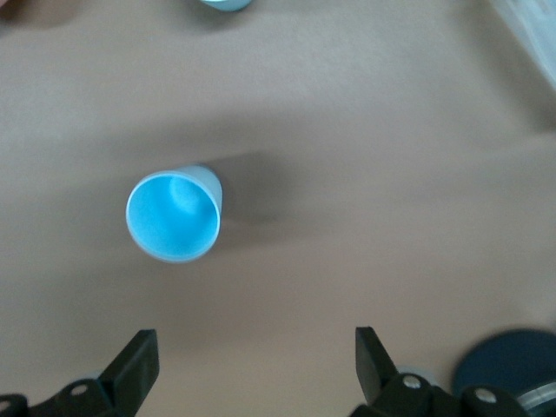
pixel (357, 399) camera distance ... 0.440 m.
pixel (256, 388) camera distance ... 0.430 m.
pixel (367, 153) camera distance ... 0.338 m.
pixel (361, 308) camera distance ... 0.396 m.
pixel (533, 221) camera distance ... 0.363 m.
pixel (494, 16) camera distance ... 0.300 m.
